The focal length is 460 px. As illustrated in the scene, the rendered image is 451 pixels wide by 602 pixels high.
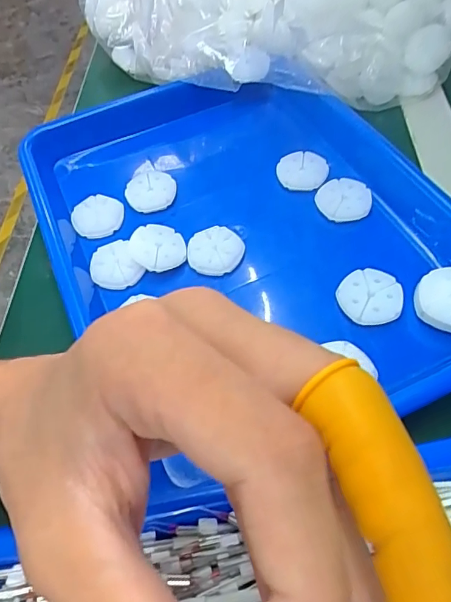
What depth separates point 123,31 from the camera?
420 mm

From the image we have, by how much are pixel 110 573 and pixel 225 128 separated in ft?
1.279

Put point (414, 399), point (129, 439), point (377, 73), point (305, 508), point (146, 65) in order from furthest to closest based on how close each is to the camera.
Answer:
1. point (146, 65)
2. point (377, 73)
3. point (414, 399)
4. point (129, 439)
5. point (305, 508)

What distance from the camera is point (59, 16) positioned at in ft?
6.444

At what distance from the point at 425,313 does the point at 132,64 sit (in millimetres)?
349

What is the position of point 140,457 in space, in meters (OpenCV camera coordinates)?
(-0.020, 0.037, 0.111)

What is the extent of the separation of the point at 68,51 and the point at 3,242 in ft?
3.140

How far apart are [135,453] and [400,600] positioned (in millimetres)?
62

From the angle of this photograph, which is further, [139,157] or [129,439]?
[139,157]

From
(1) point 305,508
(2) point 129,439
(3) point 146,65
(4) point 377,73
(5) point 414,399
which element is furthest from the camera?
(3) point 146,65

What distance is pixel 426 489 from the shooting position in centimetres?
8.5

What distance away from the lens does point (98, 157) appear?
0.406 metres

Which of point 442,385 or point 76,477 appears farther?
point 442,385

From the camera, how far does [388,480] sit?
0.286 feet

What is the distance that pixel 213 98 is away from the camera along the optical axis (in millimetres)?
403

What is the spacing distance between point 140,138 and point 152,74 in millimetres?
58

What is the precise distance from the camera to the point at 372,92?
38.2 cm

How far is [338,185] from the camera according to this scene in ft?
1.081

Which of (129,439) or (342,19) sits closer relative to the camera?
(129,439)

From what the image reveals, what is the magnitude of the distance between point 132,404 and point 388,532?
0.055 m

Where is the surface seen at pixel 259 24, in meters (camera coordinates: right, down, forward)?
(0.029, -0.235, 0.395)

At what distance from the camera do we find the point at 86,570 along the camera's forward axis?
0.323ft

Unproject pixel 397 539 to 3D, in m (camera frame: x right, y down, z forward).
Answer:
(0.031, 0.043, 0.084)
